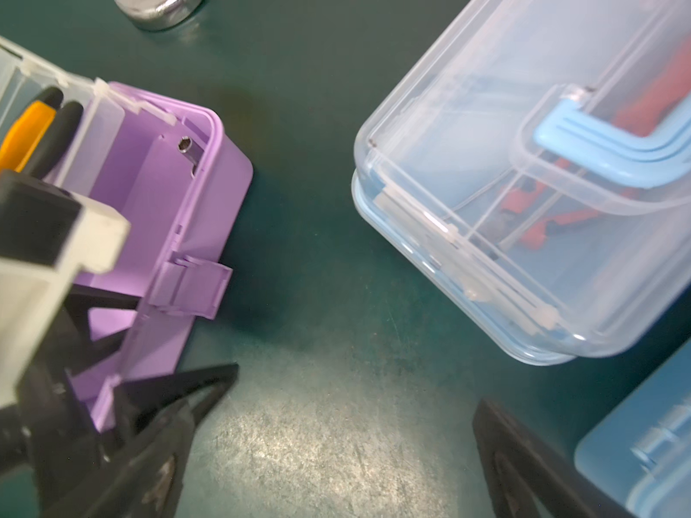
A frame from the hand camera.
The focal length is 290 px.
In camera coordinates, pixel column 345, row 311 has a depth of 10.2 inches.
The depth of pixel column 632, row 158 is 4.9 inches.
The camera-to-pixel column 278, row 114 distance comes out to 12.2 inches.
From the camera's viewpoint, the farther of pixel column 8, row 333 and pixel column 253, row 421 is pixel column 253, row 421.
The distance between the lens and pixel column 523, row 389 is 9.0 inches.
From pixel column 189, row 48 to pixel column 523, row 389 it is 19.2 inches.
